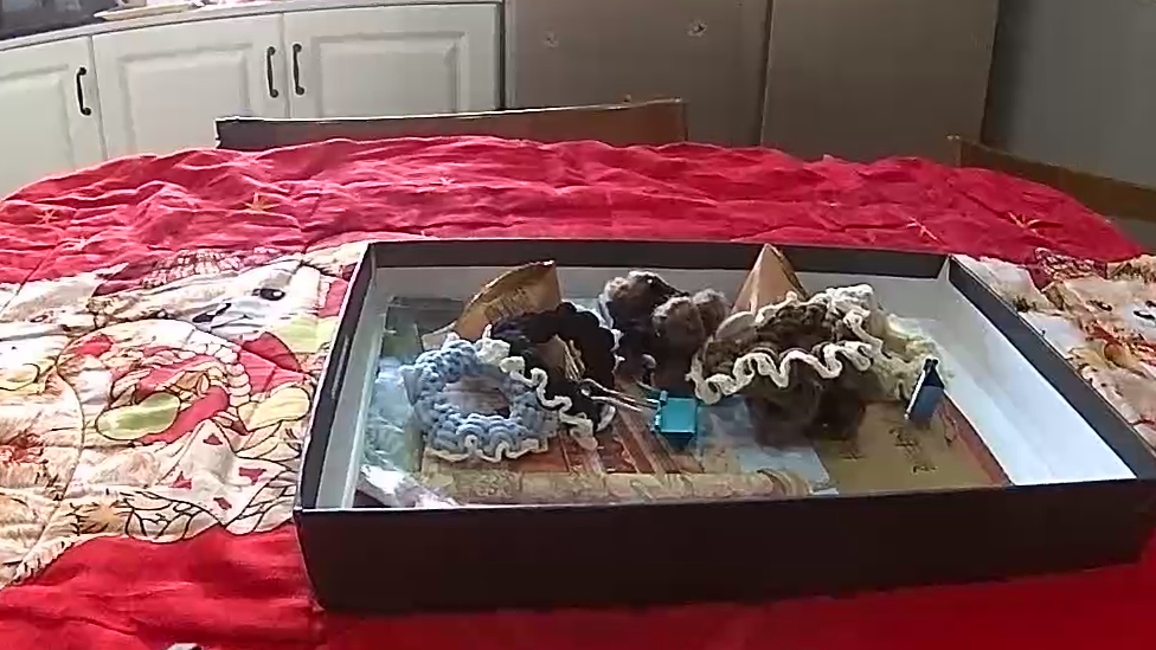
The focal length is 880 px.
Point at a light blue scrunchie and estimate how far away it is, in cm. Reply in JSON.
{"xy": [530, 424], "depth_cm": 33.2}
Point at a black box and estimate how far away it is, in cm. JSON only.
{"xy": [1096, 494], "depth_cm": 26.2}
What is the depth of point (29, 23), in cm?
163.6
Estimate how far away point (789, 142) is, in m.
1.477
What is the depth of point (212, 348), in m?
0.419
